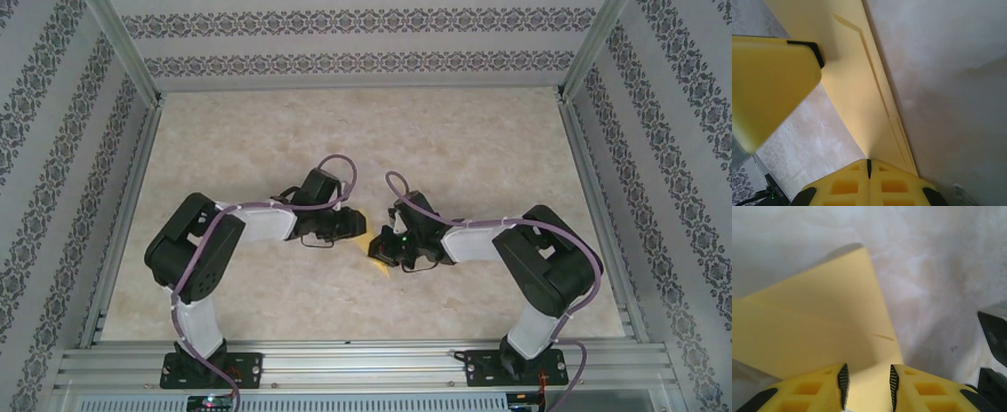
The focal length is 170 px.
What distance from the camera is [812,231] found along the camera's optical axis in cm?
7.5

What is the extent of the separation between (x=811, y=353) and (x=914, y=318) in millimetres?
78

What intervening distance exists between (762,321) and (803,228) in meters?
0.04

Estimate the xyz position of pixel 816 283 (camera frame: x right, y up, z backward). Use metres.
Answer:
(-0.023, 0.013, -0.079)

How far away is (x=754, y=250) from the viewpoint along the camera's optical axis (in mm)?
63

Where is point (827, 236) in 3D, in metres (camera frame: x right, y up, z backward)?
(-0.018, 0.035, -0.079)

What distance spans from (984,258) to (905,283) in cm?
13.6

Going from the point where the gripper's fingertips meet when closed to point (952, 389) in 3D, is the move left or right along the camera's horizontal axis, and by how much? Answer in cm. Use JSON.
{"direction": "right", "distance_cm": 3.2}

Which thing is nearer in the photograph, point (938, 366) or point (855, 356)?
point (855, 356)

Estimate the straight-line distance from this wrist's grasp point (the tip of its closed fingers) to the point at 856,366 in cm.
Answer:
0.9

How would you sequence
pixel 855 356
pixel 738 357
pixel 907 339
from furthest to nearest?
1. pixel 907 339
2. pixel 855 356
3. pixel 738 357

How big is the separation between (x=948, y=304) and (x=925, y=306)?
0.114 ft

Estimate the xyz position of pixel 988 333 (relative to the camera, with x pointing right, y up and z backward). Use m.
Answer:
(0.089, -0.017, -0.122)

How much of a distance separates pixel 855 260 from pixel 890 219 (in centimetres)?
3.6

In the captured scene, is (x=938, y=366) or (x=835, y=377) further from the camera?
(x=938, y=366)

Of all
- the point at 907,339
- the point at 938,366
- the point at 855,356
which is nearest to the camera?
the point at 855,356

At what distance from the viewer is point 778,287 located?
2.74 inches

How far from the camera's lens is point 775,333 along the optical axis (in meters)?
0.07

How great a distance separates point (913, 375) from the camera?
0.248 ft

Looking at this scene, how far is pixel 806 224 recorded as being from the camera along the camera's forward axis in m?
0.07

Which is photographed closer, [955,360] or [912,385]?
[912,385]

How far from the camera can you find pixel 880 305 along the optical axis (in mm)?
105

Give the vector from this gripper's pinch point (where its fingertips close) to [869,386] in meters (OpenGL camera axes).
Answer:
(0.001, -0.014, -0.013)

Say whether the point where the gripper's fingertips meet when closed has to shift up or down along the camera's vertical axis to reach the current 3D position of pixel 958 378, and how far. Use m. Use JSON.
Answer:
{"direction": "down", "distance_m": 0.042}

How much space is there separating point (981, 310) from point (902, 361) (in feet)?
0.22

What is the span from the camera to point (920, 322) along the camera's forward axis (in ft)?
0.43

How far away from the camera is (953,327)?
166 mm
